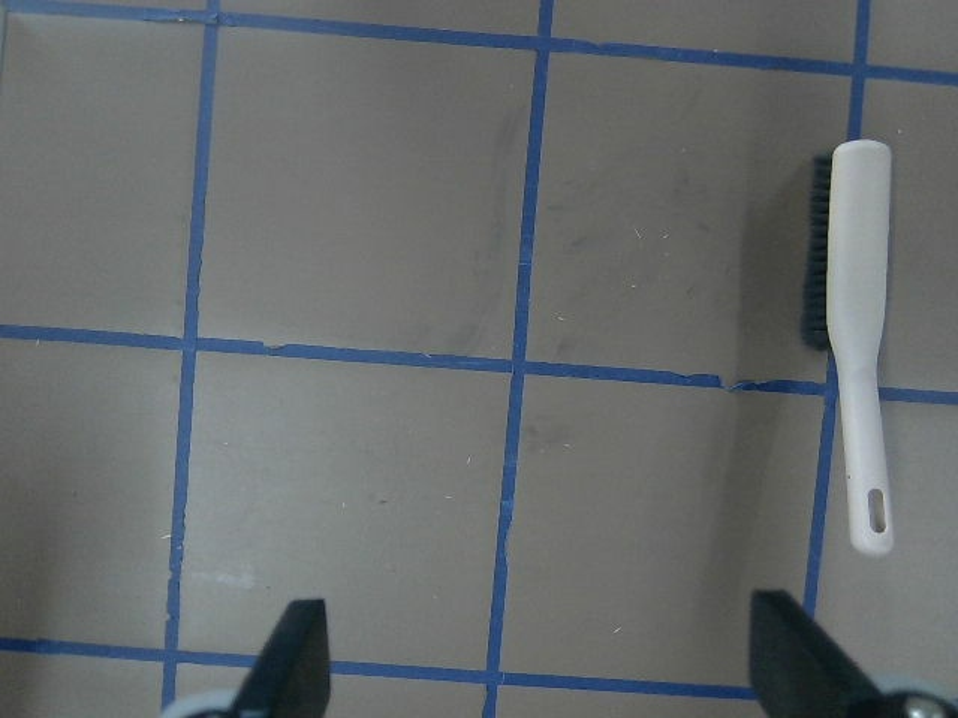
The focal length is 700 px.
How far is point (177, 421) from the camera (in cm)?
51.5
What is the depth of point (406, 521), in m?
0.522
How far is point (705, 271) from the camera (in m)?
0.516
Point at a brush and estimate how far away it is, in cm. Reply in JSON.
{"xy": [859, 329], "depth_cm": 46.5}
